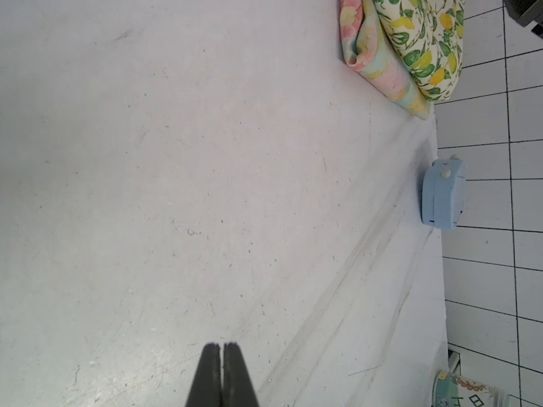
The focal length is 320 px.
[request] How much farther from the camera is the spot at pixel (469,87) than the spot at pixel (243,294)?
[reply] 397 millimeters.
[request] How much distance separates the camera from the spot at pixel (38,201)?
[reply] Estimated at 126 millimeters.
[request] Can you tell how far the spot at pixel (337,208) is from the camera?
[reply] Looks like 341 millimeters.
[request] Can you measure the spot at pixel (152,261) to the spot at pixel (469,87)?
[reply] It's about 657 millimeters.
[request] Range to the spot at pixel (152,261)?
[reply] Maybe 175 millimeters.
